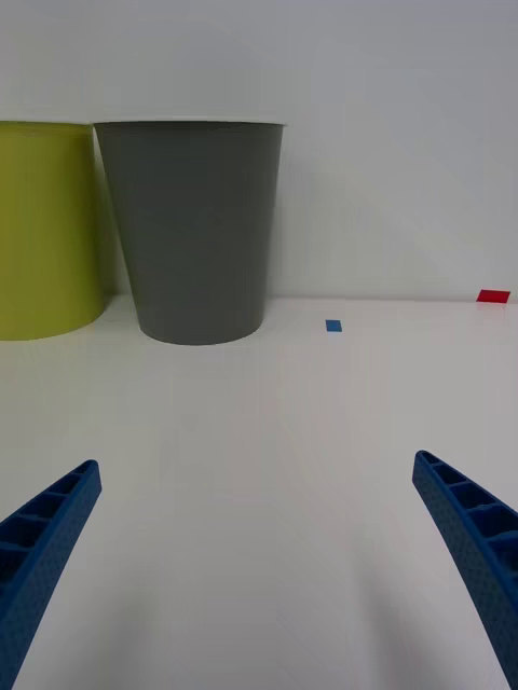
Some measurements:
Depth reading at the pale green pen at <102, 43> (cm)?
Not in this picture.
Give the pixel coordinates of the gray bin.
<193, 228>
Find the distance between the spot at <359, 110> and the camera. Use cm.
~51.9 cm.
